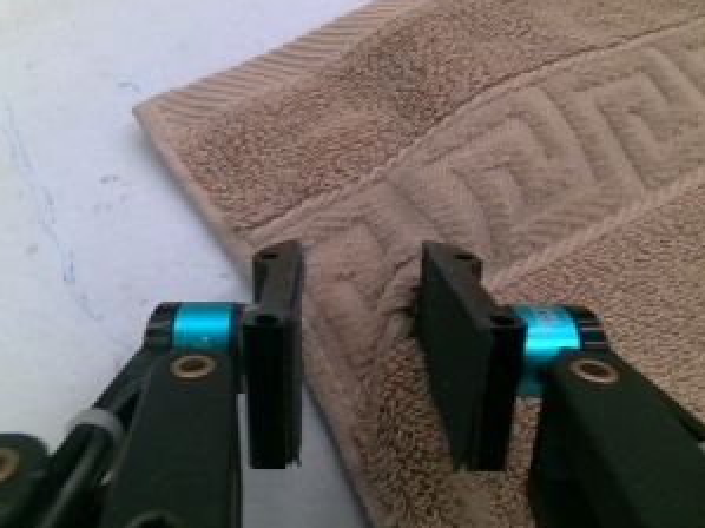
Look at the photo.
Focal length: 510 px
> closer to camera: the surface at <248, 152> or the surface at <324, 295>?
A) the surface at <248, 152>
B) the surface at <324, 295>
B
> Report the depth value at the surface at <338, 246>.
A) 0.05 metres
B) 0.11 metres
B
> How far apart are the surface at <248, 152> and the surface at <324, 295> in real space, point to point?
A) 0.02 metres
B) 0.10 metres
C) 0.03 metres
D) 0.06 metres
D
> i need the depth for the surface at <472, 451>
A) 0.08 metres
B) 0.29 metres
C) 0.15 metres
A
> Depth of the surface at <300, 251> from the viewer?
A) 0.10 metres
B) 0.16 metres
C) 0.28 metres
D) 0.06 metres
A
